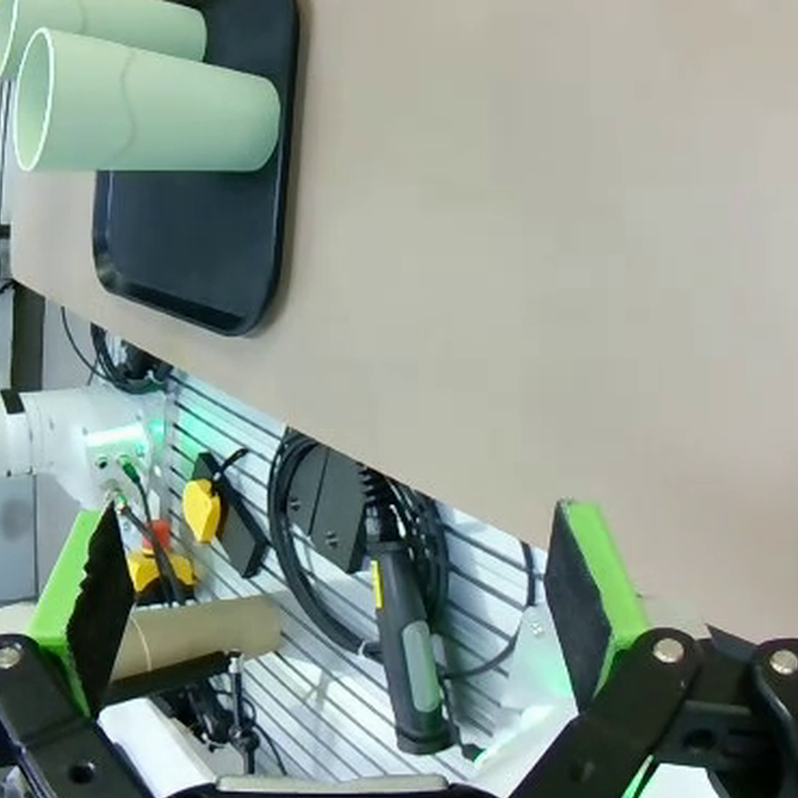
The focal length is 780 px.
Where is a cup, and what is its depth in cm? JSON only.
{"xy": [95, 104], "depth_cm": 41.8}
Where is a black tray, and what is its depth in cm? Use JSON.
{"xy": [188, 244], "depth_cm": 61.4}
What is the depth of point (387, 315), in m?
0.425
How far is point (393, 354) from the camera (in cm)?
42.1
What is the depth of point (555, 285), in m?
0.333
